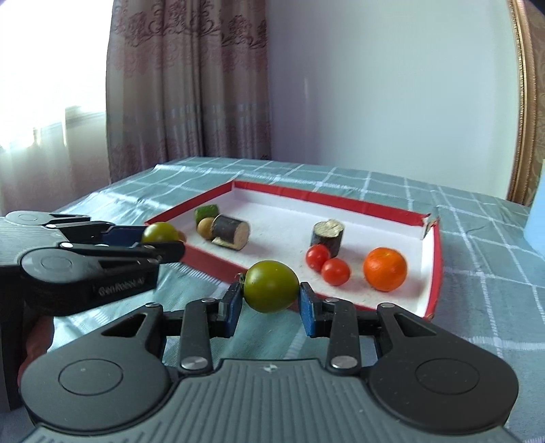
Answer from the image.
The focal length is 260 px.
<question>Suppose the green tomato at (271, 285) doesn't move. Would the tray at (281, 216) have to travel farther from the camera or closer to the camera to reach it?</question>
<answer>closer</answer>
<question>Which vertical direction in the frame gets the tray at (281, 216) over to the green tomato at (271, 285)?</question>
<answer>down</answer>
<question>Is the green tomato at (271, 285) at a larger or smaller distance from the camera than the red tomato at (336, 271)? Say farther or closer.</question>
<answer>closer</answer>
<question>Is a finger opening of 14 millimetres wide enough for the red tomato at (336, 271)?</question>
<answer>no</answer>
